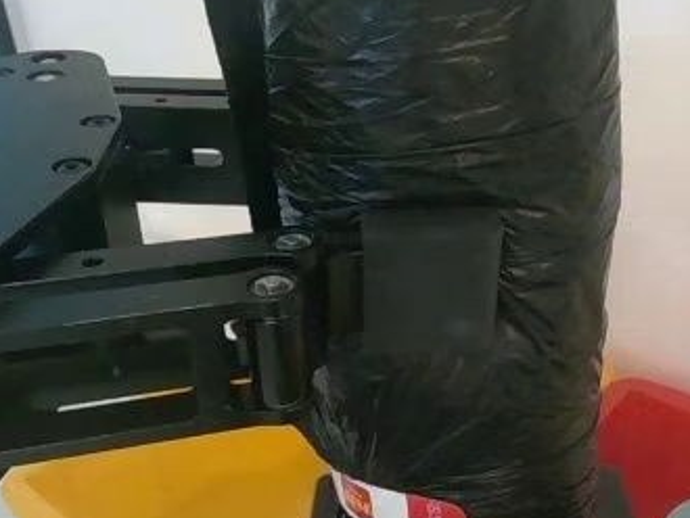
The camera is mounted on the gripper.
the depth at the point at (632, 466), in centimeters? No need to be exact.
approx. 42 cm

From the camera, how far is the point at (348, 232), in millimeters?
approx. 112 mm

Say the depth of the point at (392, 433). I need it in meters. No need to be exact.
approx. 0.12 m

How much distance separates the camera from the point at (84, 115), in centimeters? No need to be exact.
approx. 15 cm

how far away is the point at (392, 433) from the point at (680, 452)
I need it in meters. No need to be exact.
approx. 0.32 m

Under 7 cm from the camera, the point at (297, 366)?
no

